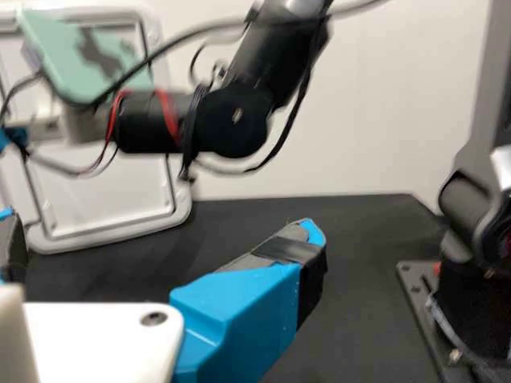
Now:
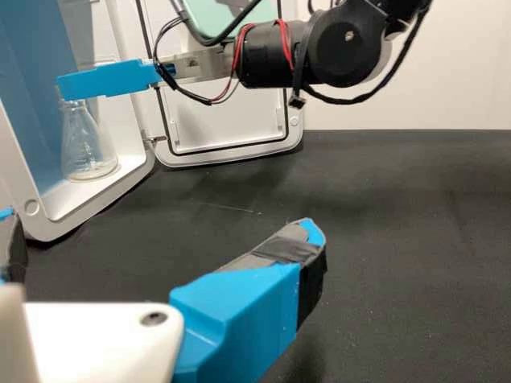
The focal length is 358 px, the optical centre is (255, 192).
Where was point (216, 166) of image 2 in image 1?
[100, 248]
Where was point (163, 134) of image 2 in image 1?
[36, 220]
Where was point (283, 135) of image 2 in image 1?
[171, 210]
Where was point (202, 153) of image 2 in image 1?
[82, 235]
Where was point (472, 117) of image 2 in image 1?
[345, 184]
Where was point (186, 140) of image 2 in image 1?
[63, 223]
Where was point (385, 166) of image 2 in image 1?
[266, 238]
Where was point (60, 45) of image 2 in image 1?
out of view
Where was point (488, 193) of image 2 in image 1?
[348, 262]
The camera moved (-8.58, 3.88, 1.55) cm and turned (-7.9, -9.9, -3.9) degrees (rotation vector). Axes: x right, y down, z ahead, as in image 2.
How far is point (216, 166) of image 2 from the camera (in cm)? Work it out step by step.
In image 1: (100, 248)
Lens distortion: small
With the camera's turn undone = (100, 248) rotated by (7.9, 9.9, 3.9) degrees = (169, 188)
Shift in x = 169 - 216 = -47 px
Pixels from centre = 169 - 255 = -86 px
Depth = (focal length × move right - pixels from centre × move ahead) / shift = (358 × (-8.58) - (-86) × 1.55) / (-47) = (-3071.64 - (-133.3)) / (-47) = -2938.34 / (-47) = 62.5 cm
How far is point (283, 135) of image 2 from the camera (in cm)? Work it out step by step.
In image 1: (171, 210)
Lens distortion: small
With the camera's turn undone = (171, 210) rotated by (7.9, 9.9, 3.9) degrees = (235, 157)
Shift in x = 235 - 283 = -48 px
Pixels from centre = 235 - 255 = -20 px
Depth = (focal length × move right - pixels from centre × move ahead) / shift = (358 × (-8.58) - (-20) × 1.55) / (-48) = (-3071.64 - (-31)) / (-48) = -3040.64 / (-48) = 63.3 cm
